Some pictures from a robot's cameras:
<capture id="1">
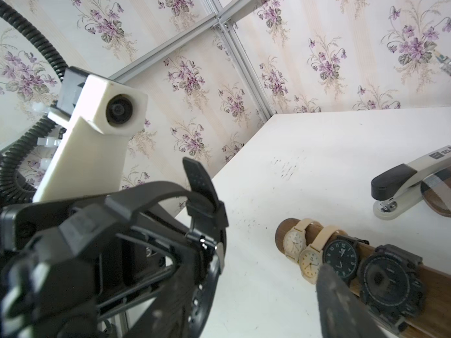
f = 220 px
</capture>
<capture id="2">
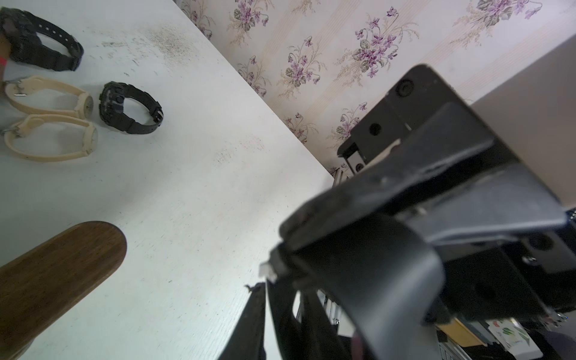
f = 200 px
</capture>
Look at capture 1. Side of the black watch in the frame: right.
